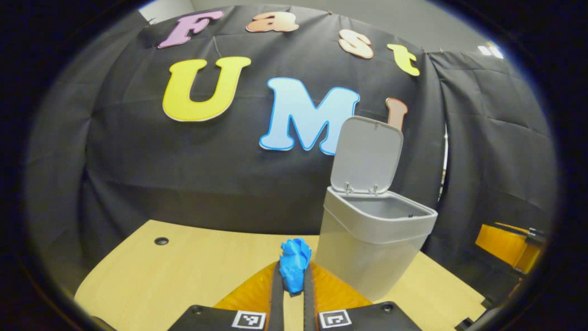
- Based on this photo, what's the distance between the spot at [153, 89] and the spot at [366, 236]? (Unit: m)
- around 0.972 meters
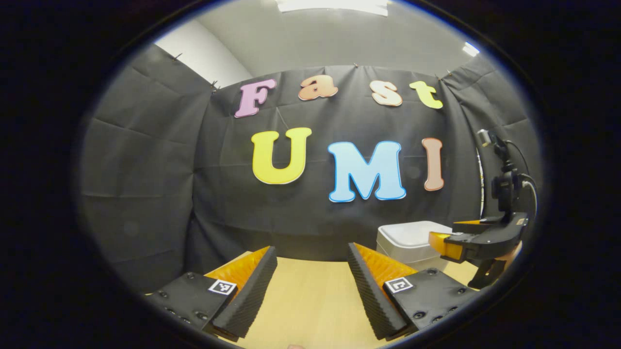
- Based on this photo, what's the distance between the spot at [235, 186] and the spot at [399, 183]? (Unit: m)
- around 0.945 meters
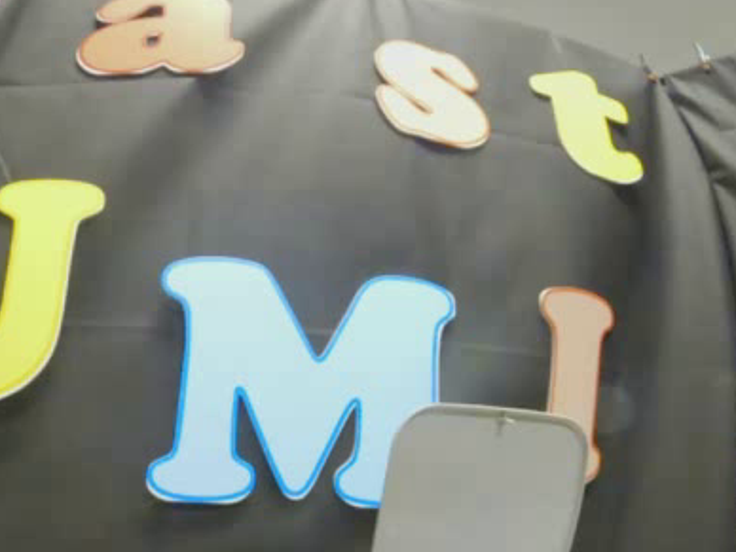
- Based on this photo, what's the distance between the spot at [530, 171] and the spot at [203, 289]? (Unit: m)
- around 0.664 meters
